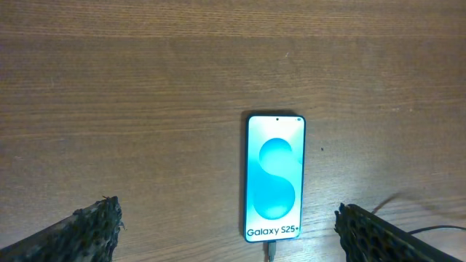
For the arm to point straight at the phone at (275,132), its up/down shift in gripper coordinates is 55 mm down.
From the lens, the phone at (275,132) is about 288 mm away.
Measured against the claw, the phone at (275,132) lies right.
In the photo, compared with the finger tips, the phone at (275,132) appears higher.
